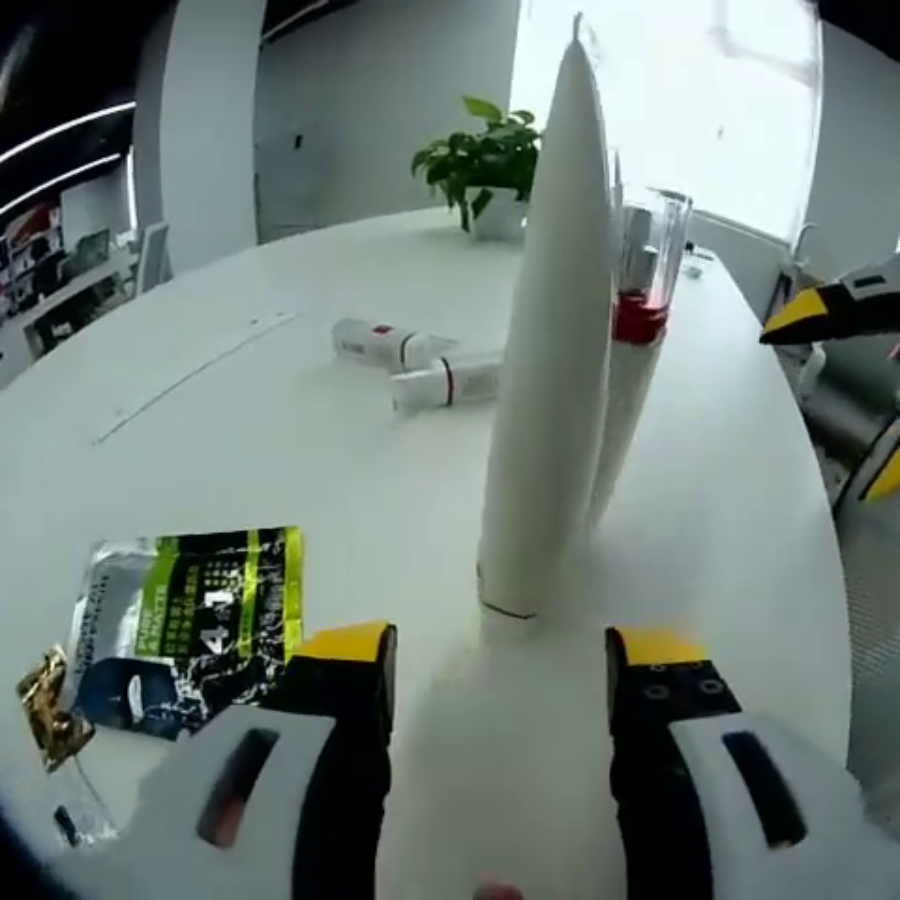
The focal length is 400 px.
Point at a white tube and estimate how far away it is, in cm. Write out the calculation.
Position in the image: (555, 357)
Endpoints: (510, 323), (608, 337)
Apparent span = sqrt((608 - 510)**2 + (337 - 323)**2) = 99 px
Physical span ~ 2.2 cm
Distance = focal length * physical span / apparent span = 400 * 2.2 / 99 = 8.9 cm
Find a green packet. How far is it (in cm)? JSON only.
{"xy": [188, 619], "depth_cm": 13.2}
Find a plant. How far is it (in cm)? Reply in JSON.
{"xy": [497, 158], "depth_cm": 67.1}
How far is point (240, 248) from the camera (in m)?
2.14
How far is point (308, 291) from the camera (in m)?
0.48
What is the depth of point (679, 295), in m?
0.62
